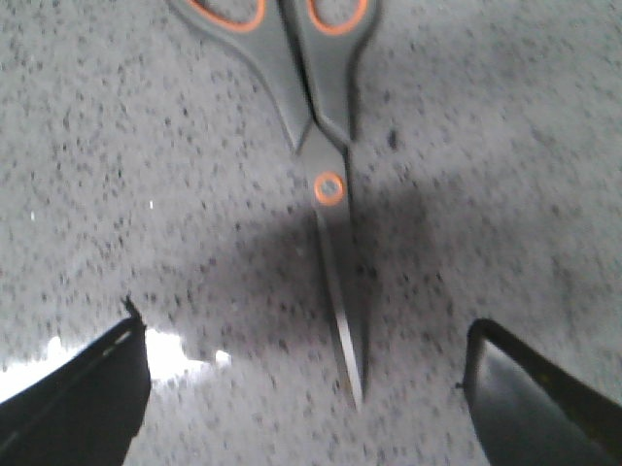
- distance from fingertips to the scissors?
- 111 millimeters
